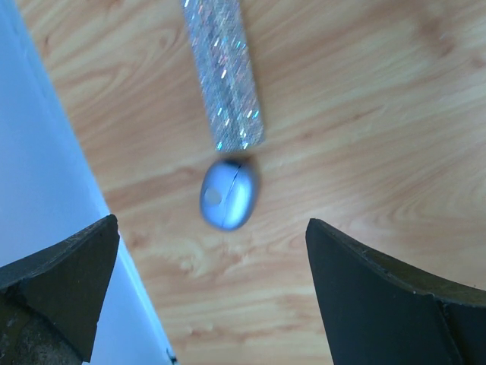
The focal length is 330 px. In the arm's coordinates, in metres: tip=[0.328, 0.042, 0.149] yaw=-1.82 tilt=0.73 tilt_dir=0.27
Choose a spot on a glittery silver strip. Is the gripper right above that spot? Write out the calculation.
Glittery silver strip: pixel (224, 72)
Where the gripper would land: (281, 166)
Error right in the image ≈ -0.038 m
Error up in the image ≈ 0.071 m
Image right, in the arm's axes = (cos(yaw), sin(yaw)) = (cos(-1.82), sin(-1.82)) = (-0.247, -0.969)
Image up, in the arm's axes = (-sin(yaw), cos(yaw)) = (0.969, -0.247)
Move = error right × image right + error up × image up = -0.038 × (-0.247, -0.969) + 0.071 × (0.969, -0.247) = (0.078, 0.019) m
New position = tip + move = (0.328, 0.042) + (0.078, 0.019) = (0.406, 0.061) m
Length of the move = √(0.078² + 0.019²) = 0.080 m
Lined up (within 0.02 m)? 0.080 ≥ 0.02, so no
